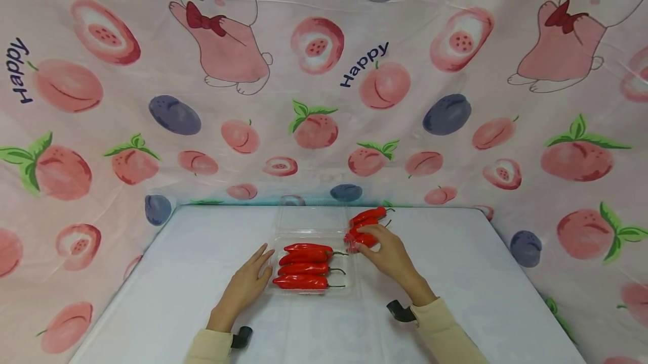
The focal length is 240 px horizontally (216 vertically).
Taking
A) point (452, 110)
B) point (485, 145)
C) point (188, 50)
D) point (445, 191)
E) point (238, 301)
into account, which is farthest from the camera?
point (445, 191)

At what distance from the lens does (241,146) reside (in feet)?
1.95

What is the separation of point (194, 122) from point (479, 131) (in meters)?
0.66

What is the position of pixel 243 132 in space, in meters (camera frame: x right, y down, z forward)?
(-0.185, -0.130, 0.565)

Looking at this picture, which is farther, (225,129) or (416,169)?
(416,169)

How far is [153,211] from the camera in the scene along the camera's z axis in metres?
0.69

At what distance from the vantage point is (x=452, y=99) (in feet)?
1.70

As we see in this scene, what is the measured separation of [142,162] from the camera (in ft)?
2.05

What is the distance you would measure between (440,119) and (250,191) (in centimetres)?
57.2

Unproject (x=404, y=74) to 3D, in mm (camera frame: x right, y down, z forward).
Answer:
(161, -236, 477)

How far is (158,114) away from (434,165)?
67.7cm

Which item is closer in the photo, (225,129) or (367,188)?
(225,129)

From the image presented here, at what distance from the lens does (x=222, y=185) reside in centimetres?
71.5

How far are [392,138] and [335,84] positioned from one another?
7.95 inches

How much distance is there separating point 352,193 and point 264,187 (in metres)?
0.28

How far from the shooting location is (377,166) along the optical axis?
0.66 meters

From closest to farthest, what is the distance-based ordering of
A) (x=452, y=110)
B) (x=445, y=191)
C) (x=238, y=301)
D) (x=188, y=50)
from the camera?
(x=188, y=50), (x=238, y=301), (x=452, y=110), (x=445, y=191)

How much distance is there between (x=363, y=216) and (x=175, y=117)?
1.850ft

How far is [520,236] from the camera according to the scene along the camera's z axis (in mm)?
641

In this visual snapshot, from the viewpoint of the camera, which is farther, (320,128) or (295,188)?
(295,188)

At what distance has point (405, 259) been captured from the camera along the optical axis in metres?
0.47

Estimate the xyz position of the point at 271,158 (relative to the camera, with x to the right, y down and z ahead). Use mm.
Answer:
(-132, -70, 630)

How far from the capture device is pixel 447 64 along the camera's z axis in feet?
1.46
